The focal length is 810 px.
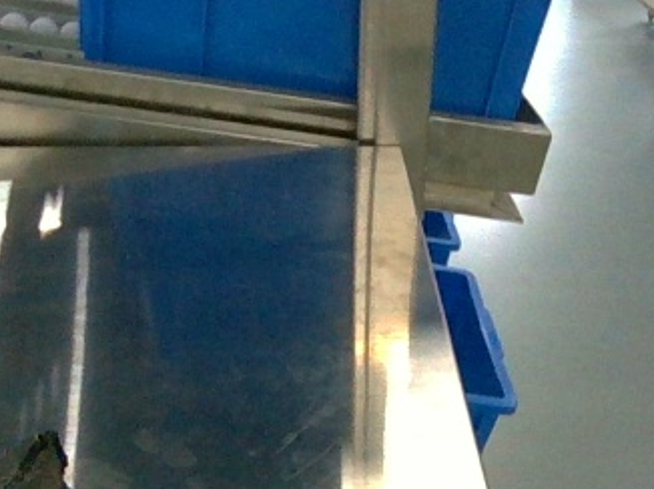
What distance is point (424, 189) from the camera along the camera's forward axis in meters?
0.79

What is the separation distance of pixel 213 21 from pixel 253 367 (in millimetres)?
460

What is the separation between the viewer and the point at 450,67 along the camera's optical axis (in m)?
0.81

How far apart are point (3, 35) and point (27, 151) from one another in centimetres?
27.9

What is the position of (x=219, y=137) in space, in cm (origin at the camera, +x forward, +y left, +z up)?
(77.3, 10.3, 10.3)

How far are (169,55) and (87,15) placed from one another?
3.53 inches

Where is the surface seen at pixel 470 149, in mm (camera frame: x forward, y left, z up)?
(825, -146, 97)

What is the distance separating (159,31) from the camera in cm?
81.3

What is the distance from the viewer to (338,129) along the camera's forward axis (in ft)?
2.62

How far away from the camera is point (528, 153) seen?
830 millimetres

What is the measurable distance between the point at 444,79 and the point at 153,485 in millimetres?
566

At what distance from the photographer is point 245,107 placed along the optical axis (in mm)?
792

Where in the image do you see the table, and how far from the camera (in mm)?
[197, 381], 446 mm

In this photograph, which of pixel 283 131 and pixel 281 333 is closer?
pixel 281 333

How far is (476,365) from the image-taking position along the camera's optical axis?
3.468 feet

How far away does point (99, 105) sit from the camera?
78.2 centimetres

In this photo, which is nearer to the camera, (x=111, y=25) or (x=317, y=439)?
(x=317, y=439)

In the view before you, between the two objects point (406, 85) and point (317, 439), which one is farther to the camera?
point (406, 85)
